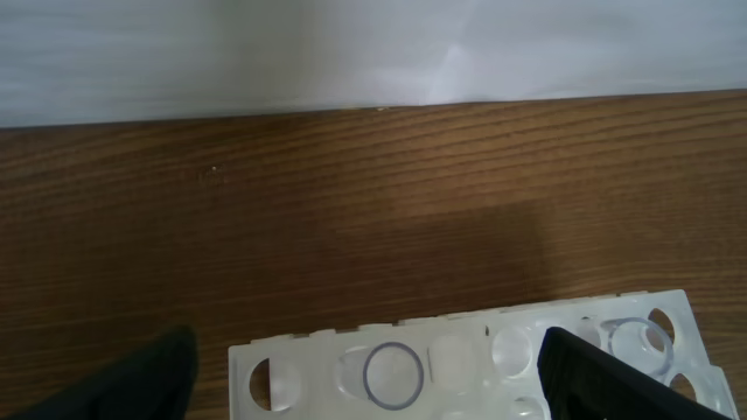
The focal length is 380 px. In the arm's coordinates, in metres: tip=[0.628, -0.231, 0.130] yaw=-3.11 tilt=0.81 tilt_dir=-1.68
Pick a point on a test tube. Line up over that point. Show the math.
Test tube: at (391, 372)
Spot straight below the gripper: (356, 348)
Gap right in the image ~ 0.014 m
Gap up in the image ~ -0.007 m
Image right, in the arm's axes = (cos(yaw), sin(yaw)) = (cos(-3.11), sin(-3.11)) = (-1.000, -0.032)
Image up, in the arm's axes = (-sin(yaw), cos(yaw)) = (0.032, -1.000)
Move = gap right * image right + gap up * image up = 0.014 * (-1.000, -0.032) + (-0.007) * (0.032, -1.000) = (-0.014, 0.007) m
New position = tip + move = (0.628, -0.231) + (-0.014, 0.007) = (0.614, -0.224) m
Length of the move = sqrt((-0.014)**2 + 0.007**2) = 0.016 m
Already lined up (within 0.02 m)? 0.016 < 0.02, so yes
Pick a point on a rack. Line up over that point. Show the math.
Rack: at (467, 350)
Spot straight below the gripper: (356, 348)
Gap right in the image ~ 0.041 m
Gap up in the image ~ 0.001 m
Image right, in the arm's axes = (cos(yaw), sin(yaw)) = (cos(-3.11), sin(-3.11)) = (-1.000, -0.032)
Image up, in the arm's axes = (-sin(yaw), cos(yaw)) = (0.032, -1.000)
Move = gap right * image right + gap up * image up = 0.041 * (-1.000, -0.032) + 0.001 * (0.032, -1.000) = (-0.041, -0.002) m
New position = tip + move = (0.628, -0.231) + (-0.041, -0.002) = (0.587, -0.233) m
Length of the move = sqrt((-0.041)**2 + (-0.002)**2) = 0.041 m
Already lined up (within 0.02 m)? 0.041 >= 0.02, so no
